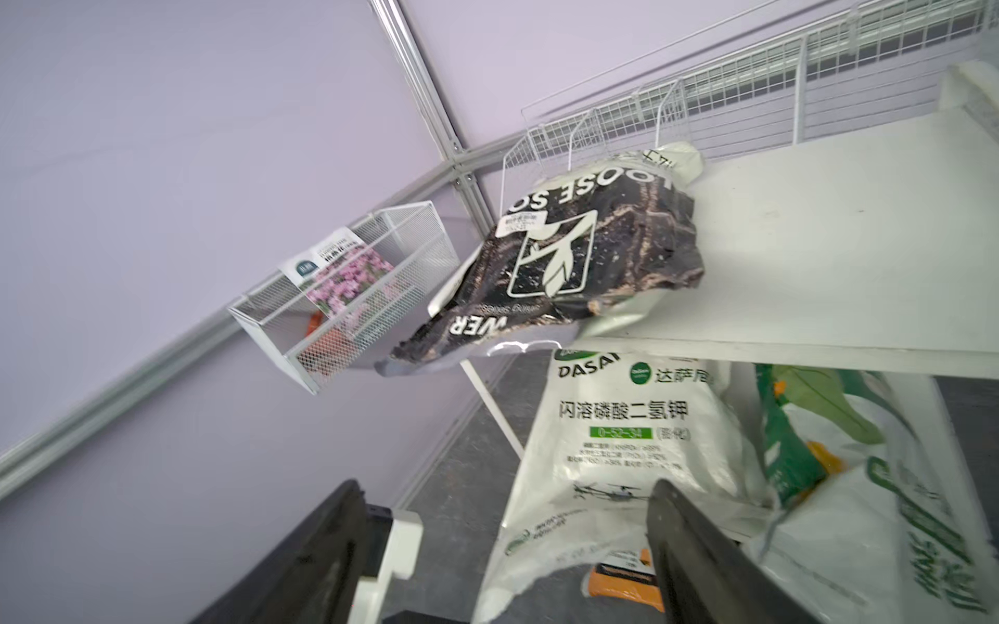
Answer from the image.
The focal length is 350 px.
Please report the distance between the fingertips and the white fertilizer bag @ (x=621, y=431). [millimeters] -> 215 mm
